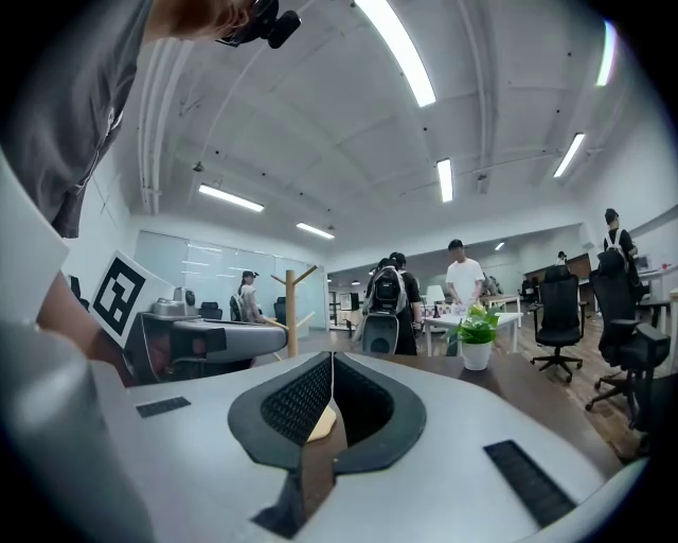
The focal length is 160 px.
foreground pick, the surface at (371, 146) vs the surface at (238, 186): The surface at (371, 146)
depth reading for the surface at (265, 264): 13.0 feet
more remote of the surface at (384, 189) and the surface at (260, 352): The surface at (384, 189)
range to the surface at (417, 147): 7.7 feet
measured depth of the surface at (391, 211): 14.8 feet
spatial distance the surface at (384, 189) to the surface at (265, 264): 11.6 feet
